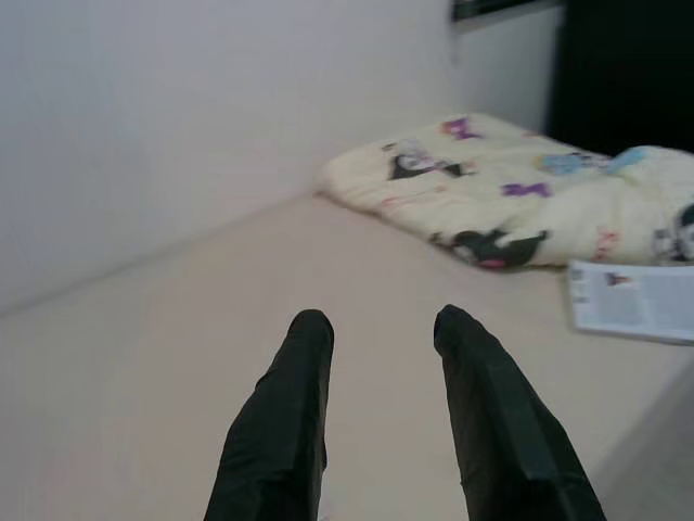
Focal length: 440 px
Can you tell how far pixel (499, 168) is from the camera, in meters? 1.102 m.
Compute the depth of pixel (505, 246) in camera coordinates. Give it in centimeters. 81.5 cm.
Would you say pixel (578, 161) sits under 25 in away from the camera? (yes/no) No.
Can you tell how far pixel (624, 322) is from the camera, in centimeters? 68.9 cm.
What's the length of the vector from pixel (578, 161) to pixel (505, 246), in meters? 0.489 m.
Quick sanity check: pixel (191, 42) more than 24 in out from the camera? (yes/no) Yes.
